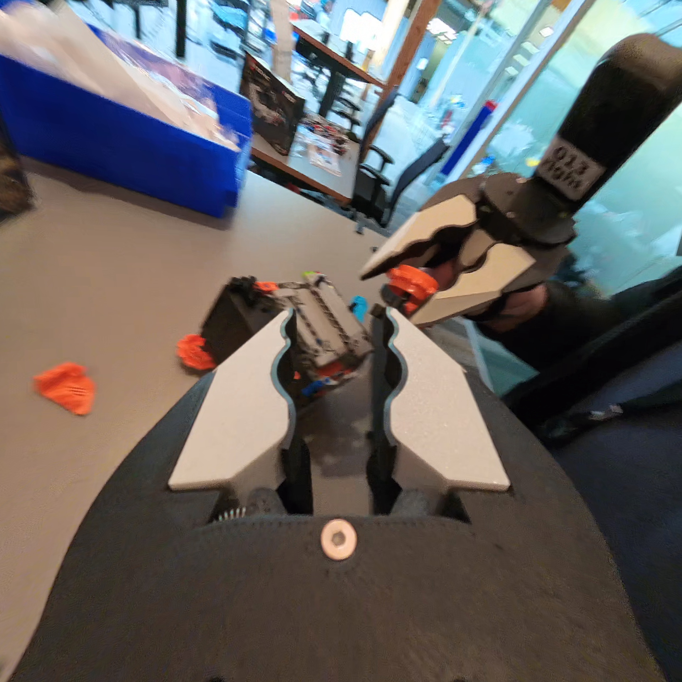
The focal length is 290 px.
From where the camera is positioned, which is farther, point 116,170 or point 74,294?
point 116,170

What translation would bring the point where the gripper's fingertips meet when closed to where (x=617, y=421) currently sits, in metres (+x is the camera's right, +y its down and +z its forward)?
(0.214, 0.078, 0.070)

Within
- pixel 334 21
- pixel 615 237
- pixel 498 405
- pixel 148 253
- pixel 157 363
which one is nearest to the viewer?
pixel 498 405

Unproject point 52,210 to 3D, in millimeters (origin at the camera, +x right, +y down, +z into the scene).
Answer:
(-310, -140, 307)

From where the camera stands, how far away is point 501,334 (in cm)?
32.2

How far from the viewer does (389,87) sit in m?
3.03

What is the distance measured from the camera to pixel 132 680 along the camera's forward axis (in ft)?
0.12

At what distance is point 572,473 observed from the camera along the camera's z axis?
221 mm

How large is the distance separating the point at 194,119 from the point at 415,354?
1.418ft

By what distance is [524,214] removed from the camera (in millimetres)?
200

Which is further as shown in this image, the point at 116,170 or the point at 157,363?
the point at 116,170

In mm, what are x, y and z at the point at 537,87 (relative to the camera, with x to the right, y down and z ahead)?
(2107, -2720, 3066)

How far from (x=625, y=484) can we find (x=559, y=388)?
102 mm

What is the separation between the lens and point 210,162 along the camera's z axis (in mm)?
350

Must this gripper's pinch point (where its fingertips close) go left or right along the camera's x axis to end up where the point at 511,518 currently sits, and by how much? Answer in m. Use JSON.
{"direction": "right", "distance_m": 0.033}

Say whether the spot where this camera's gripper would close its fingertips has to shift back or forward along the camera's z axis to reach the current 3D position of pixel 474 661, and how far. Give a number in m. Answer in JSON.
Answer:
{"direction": "back", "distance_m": 0.114}

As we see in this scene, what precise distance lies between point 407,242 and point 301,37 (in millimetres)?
2765

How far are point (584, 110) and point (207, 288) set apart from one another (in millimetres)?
348

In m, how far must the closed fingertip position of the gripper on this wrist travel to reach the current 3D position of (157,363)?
0.20

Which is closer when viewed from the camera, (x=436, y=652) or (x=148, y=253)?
(x=436, y=652)

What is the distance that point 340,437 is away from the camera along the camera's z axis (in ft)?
0.96

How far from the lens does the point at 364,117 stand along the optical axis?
464.1 centimetres

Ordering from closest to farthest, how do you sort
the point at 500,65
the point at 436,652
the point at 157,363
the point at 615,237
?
the point at 436,652 < the point at 157,363 < the point at 615,237 < the point at 500,65

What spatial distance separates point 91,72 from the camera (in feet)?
0.93

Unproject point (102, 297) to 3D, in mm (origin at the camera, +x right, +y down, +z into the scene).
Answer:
(-228, -42, 273)

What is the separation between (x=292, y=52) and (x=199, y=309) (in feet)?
7.09

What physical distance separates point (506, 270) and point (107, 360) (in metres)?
0.32
